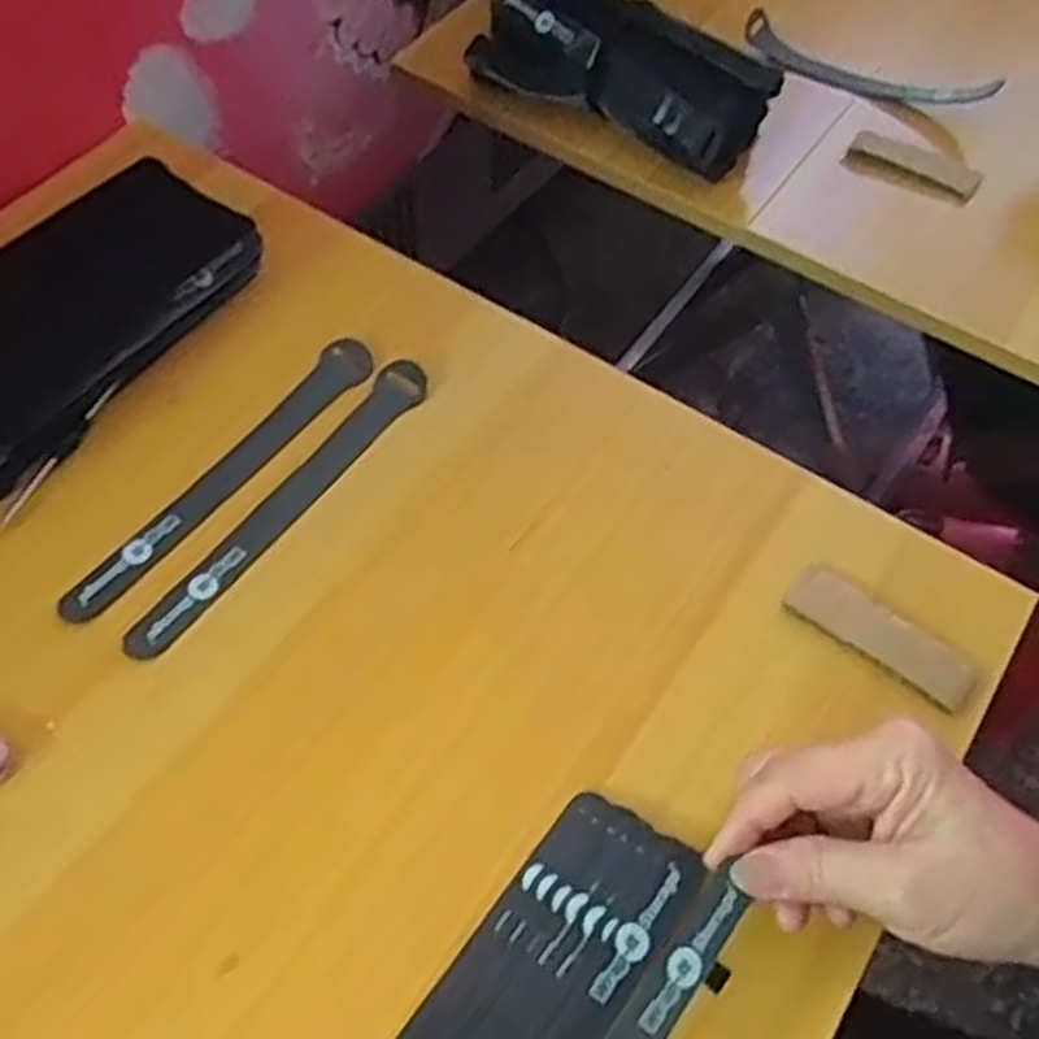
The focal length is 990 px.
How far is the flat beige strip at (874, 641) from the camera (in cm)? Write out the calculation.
Edges: (796, 581), (972, 693)
Physical size ≈ 9.3 cm
Apparent size = √((972 - 796)² + (693 - 581)²) = 209 px
Depth = focal length · physical size / apparent size = 990 · 9.3 / 209 = 44.1 cm
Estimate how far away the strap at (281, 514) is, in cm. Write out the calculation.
Edges: (419, 367), (129, 657)
Physical size ≈ 19.6 cm
Apparent size = √((419 - 129)² + (657 - 367)²) = 410 px
Depth = focal length · physical size / apparent size = 990 · 19.6 / 410 = 47.3 cm
